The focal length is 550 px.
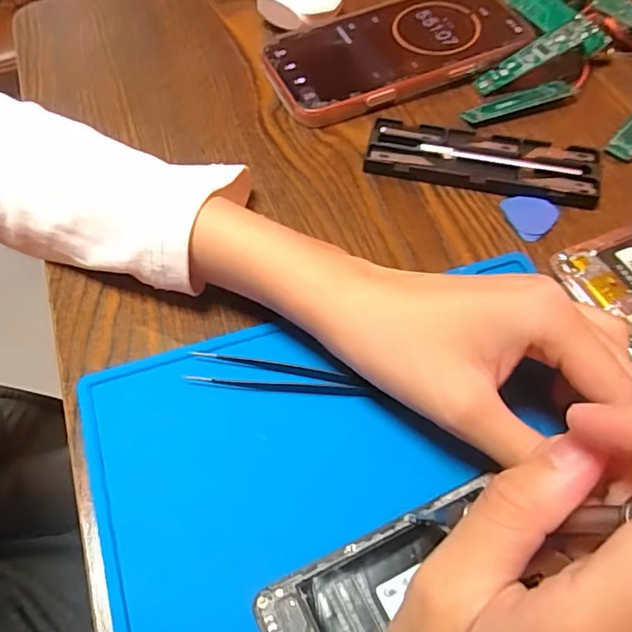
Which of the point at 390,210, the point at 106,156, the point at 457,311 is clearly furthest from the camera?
the point at 390,210

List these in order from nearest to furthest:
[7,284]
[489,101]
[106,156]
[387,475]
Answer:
[387,475]
[106,156]
[489,101]
[7,284]

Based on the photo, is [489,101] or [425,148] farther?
[489,101]

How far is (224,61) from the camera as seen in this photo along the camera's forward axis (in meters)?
0.383

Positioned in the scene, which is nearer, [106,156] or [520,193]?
[106,156]

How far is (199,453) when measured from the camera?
0.785ft

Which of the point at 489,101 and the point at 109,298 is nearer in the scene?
the point at 109,298

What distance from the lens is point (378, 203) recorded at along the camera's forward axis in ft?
1.030

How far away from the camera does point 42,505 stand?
0.469 m

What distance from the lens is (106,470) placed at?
0.231m

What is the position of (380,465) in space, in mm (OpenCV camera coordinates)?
(27, 64, 235)

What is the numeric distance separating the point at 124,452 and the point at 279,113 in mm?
226

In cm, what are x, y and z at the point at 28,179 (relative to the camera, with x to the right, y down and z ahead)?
(-13.6, -6.4, 25.8)

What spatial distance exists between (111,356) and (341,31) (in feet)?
0.852

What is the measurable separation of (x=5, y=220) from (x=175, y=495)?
0.521 feet

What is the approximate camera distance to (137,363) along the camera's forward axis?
25.4 cm

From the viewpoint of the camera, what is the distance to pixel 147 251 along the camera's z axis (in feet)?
0.805

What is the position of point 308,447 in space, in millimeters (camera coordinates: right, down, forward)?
(-4, 59, 242)

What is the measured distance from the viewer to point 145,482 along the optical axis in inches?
9.09

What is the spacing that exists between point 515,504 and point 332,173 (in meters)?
0.232

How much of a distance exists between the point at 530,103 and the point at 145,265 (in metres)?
0.257

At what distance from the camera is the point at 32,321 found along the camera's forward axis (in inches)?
52.60

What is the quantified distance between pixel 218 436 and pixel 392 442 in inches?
3.02
